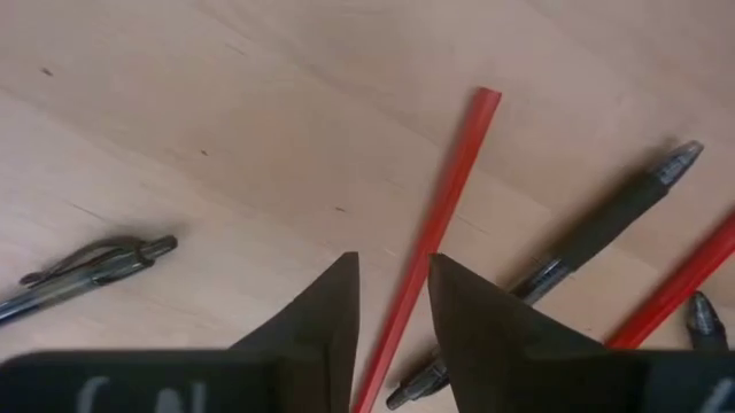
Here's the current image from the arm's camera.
Measured only along the gripper's pointing direction, how far away from the fingertips is the red pencil located at (486, 99)? Use a full sentence.
Ignoring sideways offset, the red pencil located at (486, 99) is ahead of the fingertips along the approach axis by 2.5 cm.
How far do I shift left or right to line up with the red pencil located at (486, 99)? Use a full sentence.
The left/right gap between the gripper fingers and the red pencil located at (486, 99) measures 2.6 cm right.
What vertical offset, in the gripper frame, lies between the red pencil located at (486, 99) and the gripper's approach axis? Use a full sentence.
The up/down offset of the red pencil located at (486, 99) from the tool axis, in the gripper's own frame, is 4.6 cm up.
